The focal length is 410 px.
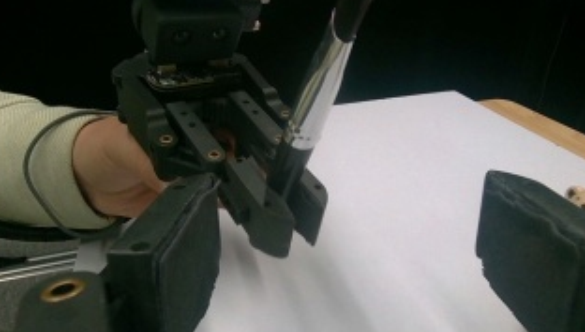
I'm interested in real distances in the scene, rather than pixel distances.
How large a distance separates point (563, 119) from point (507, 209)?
1607 mm

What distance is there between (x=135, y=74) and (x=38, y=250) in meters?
1.42

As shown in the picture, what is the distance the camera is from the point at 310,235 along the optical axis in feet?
0.54

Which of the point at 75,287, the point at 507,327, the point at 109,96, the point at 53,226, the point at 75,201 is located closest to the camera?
the point at 75,287

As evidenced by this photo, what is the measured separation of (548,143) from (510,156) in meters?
0.07

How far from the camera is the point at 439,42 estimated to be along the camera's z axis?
3.731 ft

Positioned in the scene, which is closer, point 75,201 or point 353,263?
point 75,201

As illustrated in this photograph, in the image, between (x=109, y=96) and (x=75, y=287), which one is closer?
(x=75, y=287)

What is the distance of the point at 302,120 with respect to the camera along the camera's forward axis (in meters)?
0.13

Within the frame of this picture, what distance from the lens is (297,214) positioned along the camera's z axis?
0.547ft

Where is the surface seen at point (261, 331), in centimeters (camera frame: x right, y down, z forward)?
(-1.8, 9.9, 24.4)

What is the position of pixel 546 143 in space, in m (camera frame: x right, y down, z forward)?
(0.299, -0.027, 0.464)

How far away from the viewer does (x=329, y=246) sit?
1.023ft

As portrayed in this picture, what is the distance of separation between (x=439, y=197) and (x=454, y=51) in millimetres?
945

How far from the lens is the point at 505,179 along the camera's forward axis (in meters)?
0.09

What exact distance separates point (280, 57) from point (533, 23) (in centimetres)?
86.5

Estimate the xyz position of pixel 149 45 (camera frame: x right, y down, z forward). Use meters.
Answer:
(-0.070, -0.059, 0.204)

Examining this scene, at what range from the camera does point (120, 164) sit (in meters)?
0.24

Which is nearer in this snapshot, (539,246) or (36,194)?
(539,246)

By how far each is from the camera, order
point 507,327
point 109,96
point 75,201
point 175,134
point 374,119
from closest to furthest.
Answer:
point 175,134
point 507,327
point 75,201
point 374,119
point 109,96

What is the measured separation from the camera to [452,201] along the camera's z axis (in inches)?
14.25

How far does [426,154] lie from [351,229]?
165 mm

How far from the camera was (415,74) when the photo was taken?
1157mm
